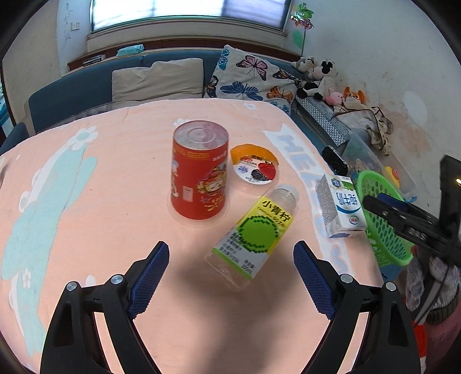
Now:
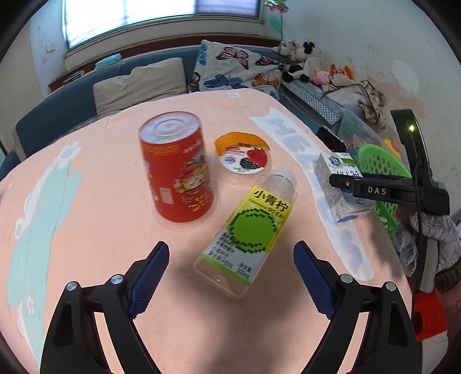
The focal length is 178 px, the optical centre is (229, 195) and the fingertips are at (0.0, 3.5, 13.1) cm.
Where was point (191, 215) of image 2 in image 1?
[205, 213]
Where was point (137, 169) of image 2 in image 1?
[155, 164]
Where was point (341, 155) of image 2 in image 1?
[343, 178]
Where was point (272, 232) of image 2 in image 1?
[274, 237]
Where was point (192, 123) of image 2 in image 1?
[221, 135]
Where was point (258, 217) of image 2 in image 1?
[264, 224]
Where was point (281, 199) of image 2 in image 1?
[284, 210]
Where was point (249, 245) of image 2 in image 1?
[254, 246]
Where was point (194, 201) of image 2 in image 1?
[210, 202]
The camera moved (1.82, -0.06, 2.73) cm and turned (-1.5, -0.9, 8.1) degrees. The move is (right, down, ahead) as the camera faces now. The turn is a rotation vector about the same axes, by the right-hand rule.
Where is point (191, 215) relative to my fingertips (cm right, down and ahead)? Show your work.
In image 1: (205, 213)
Lens distortion: too large to triangulate
Estimated depth ~ 19.4 cm
Right of the camera ~ -4.3 cm
Down from the camera ~ 2.1 cm
From the fingertips = (right, down, depth) - fingertips = (-4.3, 2.1, 19.4) - (0.0, 3.5, 13.1) = (-4.3, -1.4, 6.3) cm
Would closing now pinch that exact spot? no
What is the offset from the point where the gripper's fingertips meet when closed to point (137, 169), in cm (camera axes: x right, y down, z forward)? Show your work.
In image 1: (155, 164)
Lens distortion: too large to triangulate
Estimated depth ~ 26.1 cm
Right of the camera ~ -15.0 cm
Down from the camera ~ -4.4 cm
From the fingertips = (right, down, depth) - fingertips = (-15.0, -4.4, 26.1) - (0.0, 3.5, 13.1) = (-15.0, -7.9, 13.0) cm
Would closing now pinch that exact spot? no
